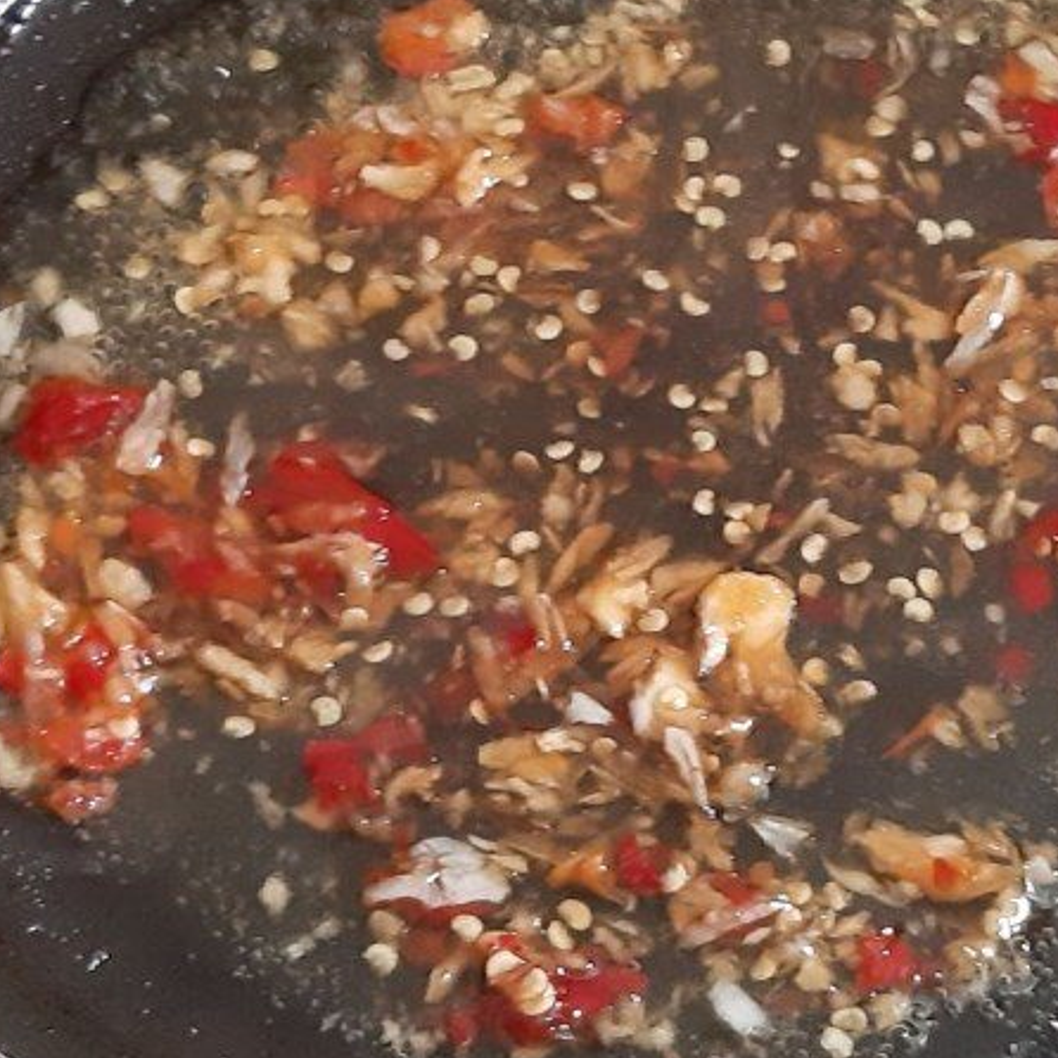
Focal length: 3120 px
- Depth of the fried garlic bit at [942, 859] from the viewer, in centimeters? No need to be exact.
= 36
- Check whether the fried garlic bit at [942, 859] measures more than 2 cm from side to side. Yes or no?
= No.
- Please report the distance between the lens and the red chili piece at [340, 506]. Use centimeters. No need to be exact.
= 38
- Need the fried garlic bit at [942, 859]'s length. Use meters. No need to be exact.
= 0.02
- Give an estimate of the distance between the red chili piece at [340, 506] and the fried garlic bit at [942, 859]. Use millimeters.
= 84
